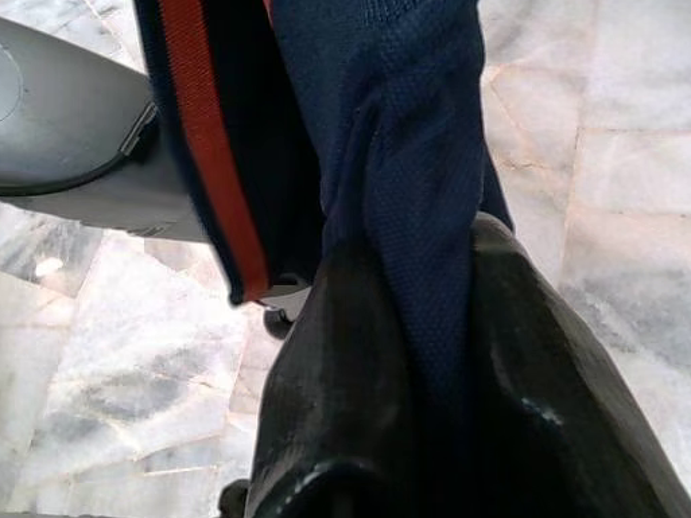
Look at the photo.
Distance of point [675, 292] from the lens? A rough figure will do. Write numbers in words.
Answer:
Seven hundred eight millimetres
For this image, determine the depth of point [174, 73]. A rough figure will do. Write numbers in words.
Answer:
One hundred thirty-eight millimetres
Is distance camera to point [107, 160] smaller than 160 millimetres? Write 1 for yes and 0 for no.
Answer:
0
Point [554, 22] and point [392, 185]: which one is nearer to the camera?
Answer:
Point [392, 185]
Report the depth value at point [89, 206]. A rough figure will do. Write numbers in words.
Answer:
Two hundred fifty-seven millimetres
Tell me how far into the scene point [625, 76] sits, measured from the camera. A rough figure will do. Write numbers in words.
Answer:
Eight hundred nineteen millimetres
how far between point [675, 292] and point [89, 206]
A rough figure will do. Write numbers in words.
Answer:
Seven hundred twenty-one millimetres
